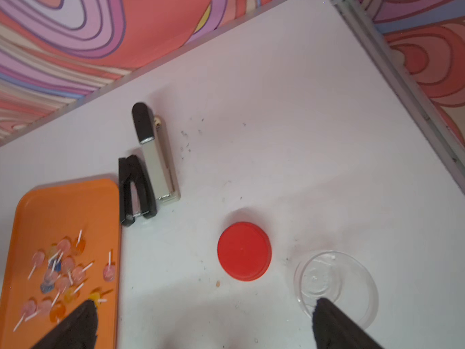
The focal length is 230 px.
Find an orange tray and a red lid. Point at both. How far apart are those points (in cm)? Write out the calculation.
Orange tray: at (61, 210), depth ≈ 41.9 cm
Red lid: at (244, 244), depth ≈ 29.6 cm
Gap across the image ≈ 31.7 cm
Depth gap = 41.9 − 29.6 = 12.3 cm
Total distance = √(gap across the image² + depth gap²) = √(31.7² + 12.3²) = 34.0 cm
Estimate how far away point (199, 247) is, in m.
0.339
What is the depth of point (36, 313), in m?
0.376
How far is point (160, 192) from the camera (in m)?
0.342
